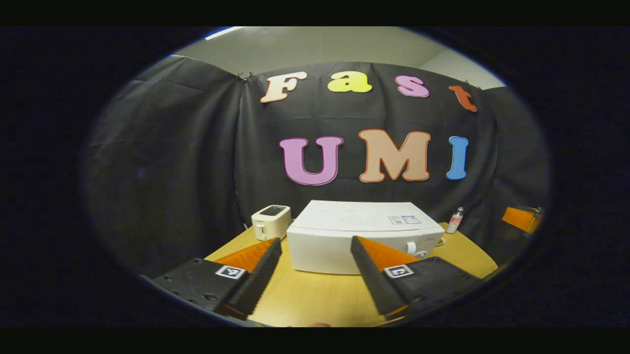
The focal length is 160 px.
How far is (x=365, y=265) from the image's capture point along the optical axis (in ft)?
0.321

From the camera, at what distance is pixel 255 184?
31.72 inches

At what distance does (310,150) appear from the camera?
736 mm

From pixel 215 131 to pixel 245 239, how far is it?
630 mm

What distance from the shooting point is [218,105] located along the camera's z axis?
2.086ft

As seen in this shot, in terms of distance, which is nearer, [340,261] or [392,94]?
[340,261]

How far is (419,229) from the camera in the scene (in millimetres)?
300

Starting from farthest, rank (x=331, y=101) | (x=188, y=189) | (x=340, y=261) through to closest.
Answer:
(x=331, y=101) → (x=188, y=189) → (x=340, y=261)

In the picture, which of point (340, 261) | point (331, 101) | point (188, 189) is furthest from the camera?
point (331, 101)

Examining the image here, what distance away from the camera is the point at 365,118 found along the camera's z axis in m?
0.669

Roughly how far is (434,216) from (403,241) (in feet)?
1.791

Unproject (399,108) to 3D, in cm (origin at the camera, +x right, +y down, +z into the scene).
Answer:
(41.8, -39.5, 61.5)

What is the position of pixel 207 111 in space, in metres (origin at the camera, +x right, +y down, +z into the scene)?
(-0.531, -0.387, 0.577)

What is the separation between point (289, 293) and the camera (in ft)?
1.078

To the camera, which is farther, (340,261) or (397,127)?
(397,127)

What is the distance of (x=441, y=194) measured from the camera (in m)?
0.589

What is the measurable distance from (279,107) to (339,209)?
2.182ft

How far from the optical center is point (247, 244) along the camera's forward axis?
59.8 cm

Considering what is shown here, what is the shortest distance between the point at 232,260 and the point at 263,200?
76.4cm

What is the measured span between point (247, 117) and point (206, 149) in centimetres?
31.8

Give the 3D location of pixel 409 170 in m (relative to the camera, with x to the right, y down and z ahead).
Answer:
(0.446, -0.050, 0.640)

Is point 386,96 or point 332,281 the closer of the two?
point 332,281

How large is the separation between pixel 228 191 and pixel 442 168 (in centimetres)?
112.0
